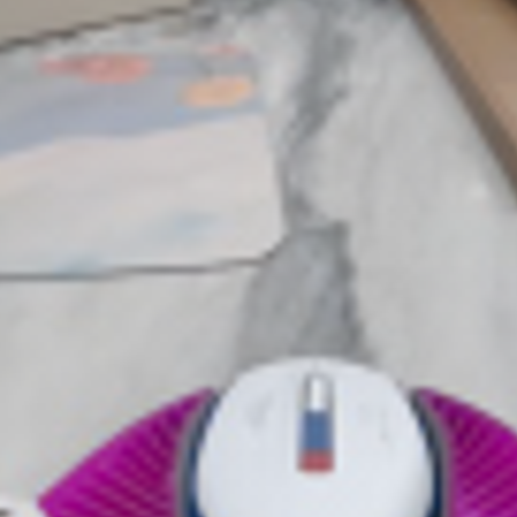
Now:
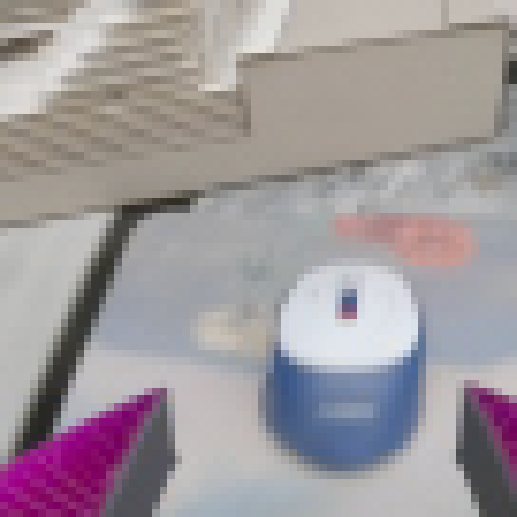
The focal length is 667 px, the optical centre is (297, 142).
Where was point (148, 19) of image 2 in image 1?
out of view
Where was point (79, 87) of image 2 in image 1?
out of view
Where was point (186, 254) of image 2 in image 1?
out of view
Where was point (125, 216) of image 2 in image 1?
out of view
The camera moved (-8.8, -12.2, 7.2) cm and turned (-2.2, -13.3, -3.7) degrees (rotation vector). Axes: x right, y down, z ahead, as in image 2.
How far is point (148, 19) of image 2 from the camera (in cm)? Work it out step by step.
In image 1: out of view, so can't triangulate
Depth by eye: about 35.5 cm
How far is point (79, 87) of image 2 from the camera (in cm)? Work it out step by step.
In image 1: out of view, so can't triangulate
Depth by eye: about 36.3 cm
